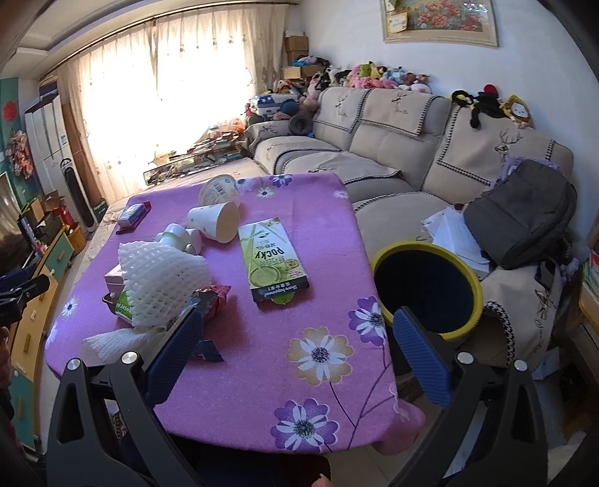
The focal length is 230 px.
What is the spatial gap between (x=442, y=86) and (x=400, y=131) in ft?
1.64

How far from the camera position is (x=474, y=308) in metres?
0.31

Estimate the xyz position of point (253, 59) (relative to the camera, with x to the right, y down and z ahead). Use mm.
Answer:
(-549, -2314, 2146)

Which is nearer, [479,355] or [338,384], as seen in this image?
[338,384]

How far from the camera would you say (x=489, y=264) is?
0.53 metres

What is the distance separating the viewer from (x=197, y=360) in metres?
0.23

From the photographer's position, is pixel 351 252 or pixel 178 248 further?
pixel 351 252

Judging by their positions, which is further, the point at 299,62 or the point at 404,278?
the point at 299,62

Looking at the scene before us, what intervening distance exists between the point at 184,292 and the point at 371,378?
23.5cm

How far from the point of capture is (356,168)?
48.60 inches

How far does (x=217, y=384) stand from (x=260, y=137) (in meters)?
2.21

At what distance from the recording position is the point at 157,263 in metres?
0.23

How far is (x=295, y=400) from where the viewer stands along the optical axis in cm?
19.6

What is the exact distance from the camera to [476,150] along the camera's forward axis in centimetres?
79.9

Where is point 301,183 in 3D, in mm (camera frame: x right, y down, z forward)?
(11, -151, 550)

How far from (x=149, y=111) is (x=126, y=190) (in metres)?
1.07

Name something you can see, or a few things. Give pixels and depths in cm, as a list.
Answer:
- Pocky box [272,259]: 33.2 cm
- bin [426,288]: 46.7 cm

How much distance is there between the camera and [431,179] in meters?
1.08
